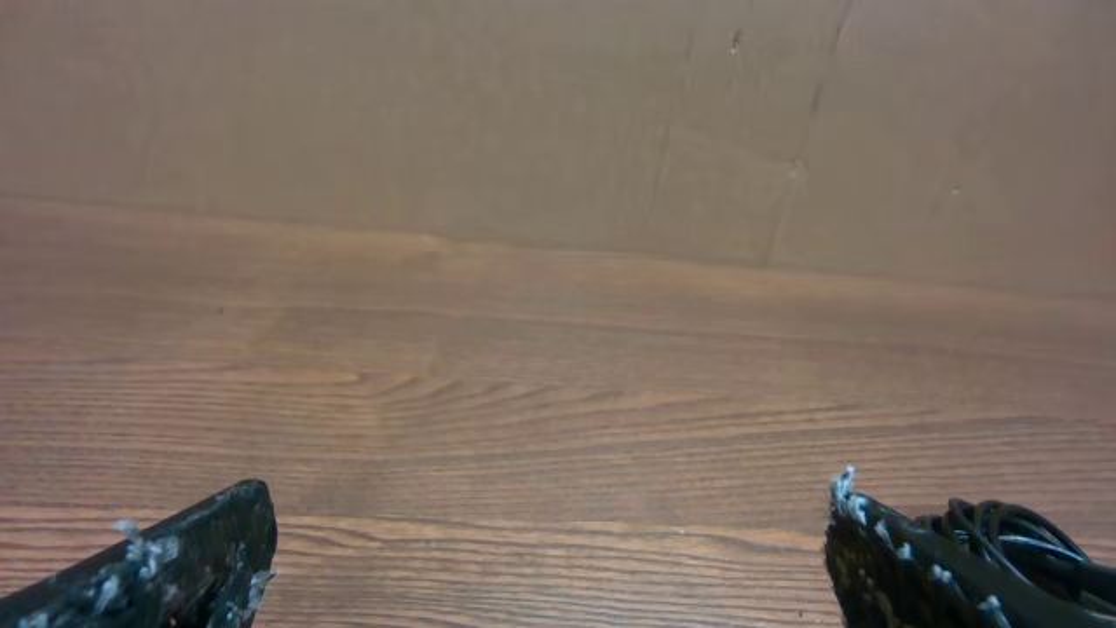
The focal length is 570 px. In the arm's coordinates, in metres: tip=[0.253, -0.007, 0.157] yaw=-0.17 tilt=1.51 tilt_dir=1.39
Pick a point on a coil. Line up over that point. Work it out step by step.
Coil: at (1012, 525)
Spot straight below the gripper: below the picture
Gap right in the picture ≈ 0.269 m
Gap up in the picture ≈ 0.144 m
Picture right, in the arm's axes = (cos(yaw), sin(yaw)) = (cos(-0.17), sin(-0.17)) = (0.986, -0.169)
Picture up, in the arm's axes = (-sin(yaw), cos(yaw)) = (0.169, 0.986)
Move = gap right * picture right + gap up * picture up = 0.269 * (0.986, -0.169) + 0.144 * (0.169, 0.986) = (0.290, 0.097) m
Target = tip + move = (0.253, -0.007) + (0.290, 0.097) = (0.543, 0.090) m
Distance to move = sqrt(0.290^2 + 0.097^2) = 0.306 m
Already lined up (within 0.02 m)? 0.306 >= 0.02, so no
